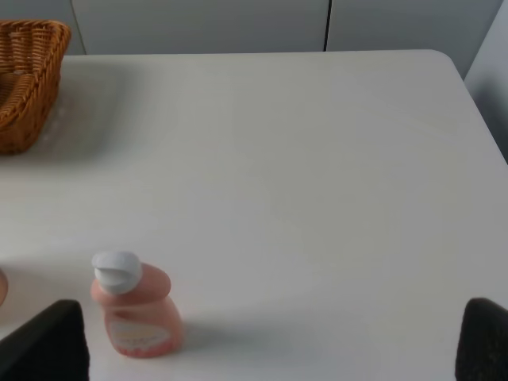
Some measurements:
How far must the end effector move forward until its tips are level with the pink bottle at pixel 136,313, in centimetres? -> 17.3
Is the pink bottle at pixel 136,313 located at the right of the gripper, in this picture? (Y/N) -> N
